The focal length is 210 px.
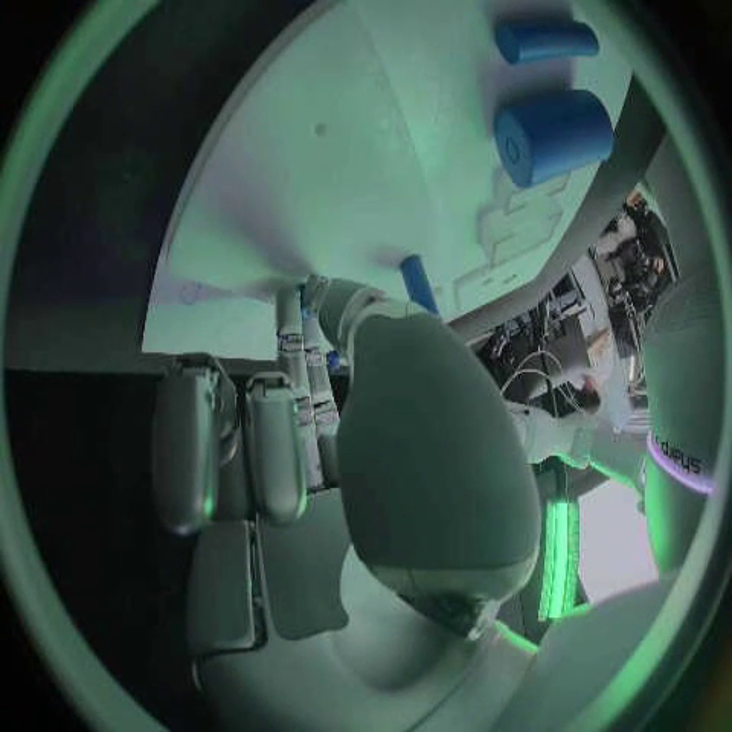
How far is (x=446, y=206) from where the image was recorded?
11.1 centimetres

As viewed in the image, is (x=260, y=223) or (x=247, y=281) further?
(x=247, y=281)

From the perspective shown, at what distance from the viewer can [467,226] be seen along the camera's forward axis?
0.132 m

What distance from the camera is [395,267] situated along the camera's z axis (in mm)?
146

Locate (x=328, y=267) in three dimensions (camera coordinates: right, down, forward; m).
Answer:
(-0.020, -0.049, 0.122)

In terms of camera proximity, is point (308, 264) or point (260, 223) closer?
point (260, 223)

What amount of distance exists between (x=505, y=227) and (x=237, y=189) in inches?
6.66

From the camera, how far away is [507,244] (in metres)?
0.132

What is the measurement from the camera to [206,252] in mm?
76

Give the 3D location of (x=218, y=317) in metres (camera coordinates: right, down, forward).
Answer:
(-0.115, -0.031, 0.142)

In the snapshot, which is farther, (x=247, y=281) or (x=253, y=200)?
(x=247, y=281)

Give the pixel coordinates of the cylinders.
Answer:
(552, 136)

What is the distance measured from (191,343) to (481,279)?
0.319 m

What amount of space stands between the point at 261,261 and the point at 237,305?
2.35 inches

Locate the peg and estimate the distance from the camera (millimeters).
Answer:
(415, 282), 130 millimeters

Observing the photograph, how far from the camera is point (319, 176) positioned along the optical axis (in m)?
0.070

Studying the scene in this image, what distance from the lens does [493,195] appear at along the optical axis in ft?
0.346

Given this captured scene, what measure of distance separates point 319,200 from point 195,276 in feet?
0.235

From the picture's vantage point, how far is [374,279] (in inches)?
5.94
